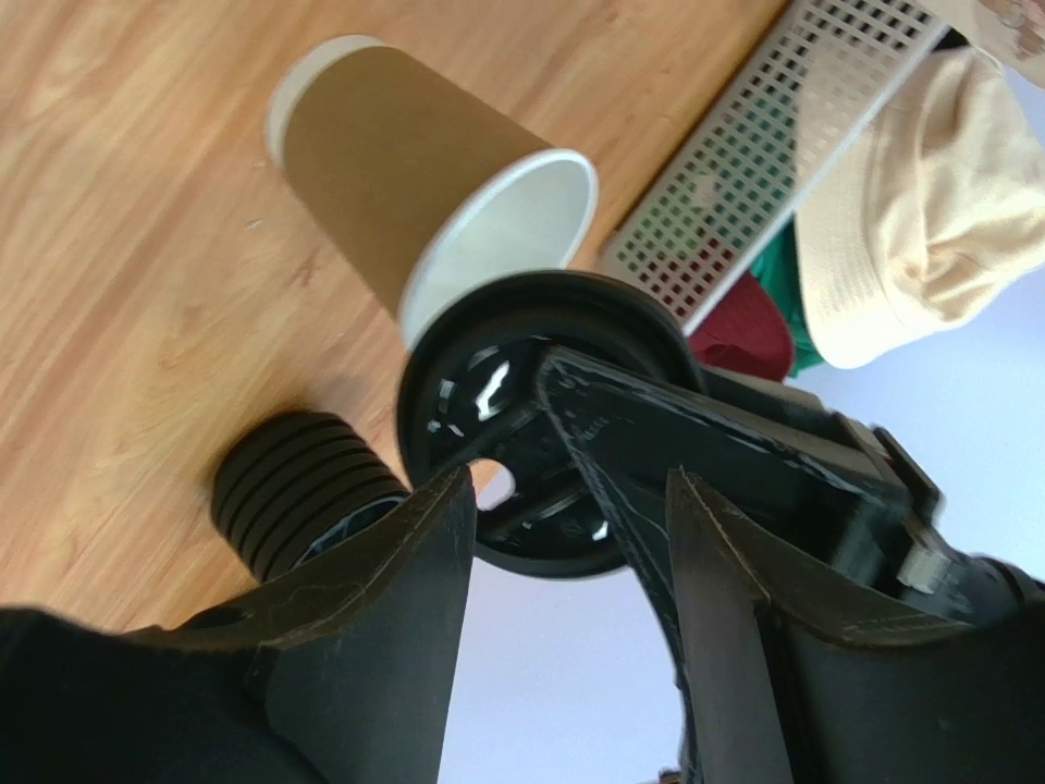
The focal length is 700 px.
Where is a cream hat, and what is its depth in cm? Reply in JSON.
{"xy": [934, 210], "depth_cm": 49.3}
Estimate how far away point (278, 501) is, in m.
0.346
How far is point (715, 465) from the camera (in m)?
0.163
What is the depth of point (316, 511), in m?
0.345
